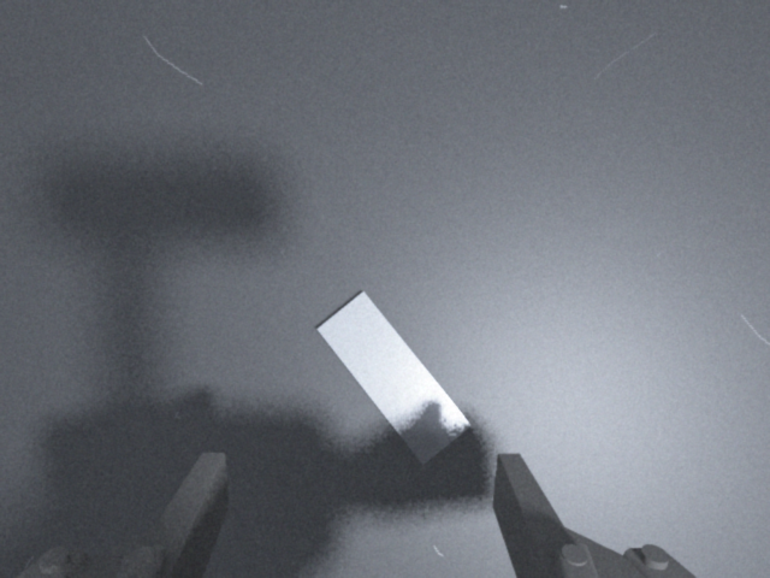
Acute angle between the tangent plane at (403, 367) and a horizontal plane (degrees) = 0 deg
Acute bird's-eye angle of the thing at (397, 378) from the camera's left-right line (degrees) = 51 deg
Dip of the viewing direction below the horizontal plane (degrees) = 84 deg
